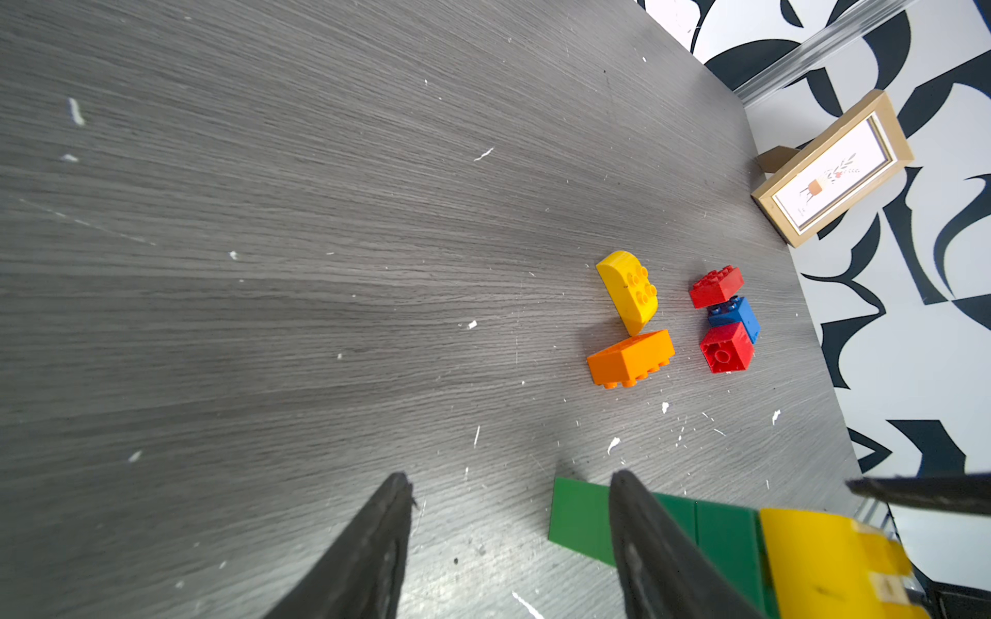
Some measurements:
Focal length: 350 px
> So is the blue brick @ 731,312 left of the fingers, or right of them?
Right
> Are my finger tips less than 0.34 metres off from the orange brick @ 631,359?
Yes
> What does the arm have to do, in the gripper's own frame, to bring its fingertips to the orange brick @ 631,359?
Right 0.084 metres, down 0.049 metres, forward 0.124 metres
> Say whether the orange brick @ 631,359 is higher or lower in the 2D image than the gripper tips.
Higher
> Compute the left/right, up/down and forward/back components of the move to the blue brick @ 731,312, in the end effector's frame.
Right 0.235 metres, down 0.088 metres, forward 0.253 metres
